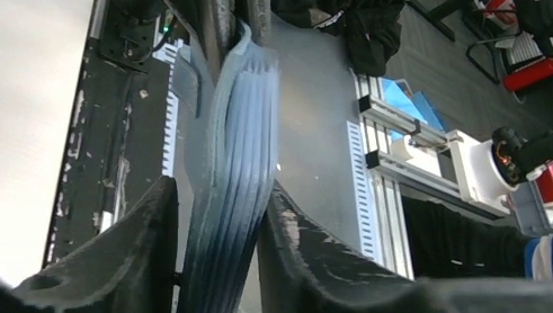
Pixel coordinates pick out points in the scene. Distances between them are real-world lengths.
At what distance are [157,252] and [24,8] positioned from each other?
53.1 centimetres

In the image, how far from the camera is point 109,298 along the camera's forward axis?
61 millimetres

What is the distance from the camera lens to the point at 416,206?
991mm

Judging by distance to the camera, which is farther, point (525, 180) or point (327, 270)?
point (525, 180)

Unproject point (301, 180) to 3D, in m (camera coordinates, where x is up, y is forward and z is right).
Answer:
(-0.035, 0.735, 0.034)

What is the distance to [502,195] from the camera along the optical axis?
1039mm

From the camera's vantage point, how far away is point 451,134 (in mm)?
1065

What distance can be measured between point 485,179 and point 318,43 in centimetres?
44.0

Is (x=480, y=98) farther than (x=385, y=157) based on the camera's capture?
Yes

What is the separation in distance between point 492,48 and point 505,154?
383.1 centimetres

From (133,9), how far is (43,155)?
222mm

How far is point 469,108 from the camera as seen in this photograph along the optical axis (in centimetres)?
357.3

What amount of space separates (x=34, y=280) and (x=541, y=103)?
200.30 inches

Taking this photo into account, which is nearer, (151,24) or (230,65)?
(230,65)

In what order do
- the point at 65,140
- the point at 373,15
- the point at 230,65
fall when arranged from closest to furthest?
the point at 230,65
the point at 65,140
the point at 373,15

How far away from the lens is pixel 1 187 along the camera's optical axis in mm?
440

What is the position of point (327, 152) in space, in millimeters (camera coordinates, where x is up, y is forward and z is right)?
(7, 803, 79)

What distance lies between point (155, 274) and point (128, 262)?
1.1 centimetres

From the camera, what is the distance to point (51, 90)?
1.663 feet

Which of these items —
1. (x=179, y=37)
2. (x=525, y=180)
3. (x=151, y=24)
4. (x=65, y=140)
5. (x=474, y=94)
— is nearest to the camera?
(x=65, y=140)

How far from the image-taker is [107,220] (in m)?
0.502

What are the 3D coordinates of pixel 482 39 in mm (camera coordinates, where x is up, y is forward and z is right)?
(991, 4253, 1725)

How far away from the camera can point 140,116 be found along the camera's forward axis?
573 millimetres
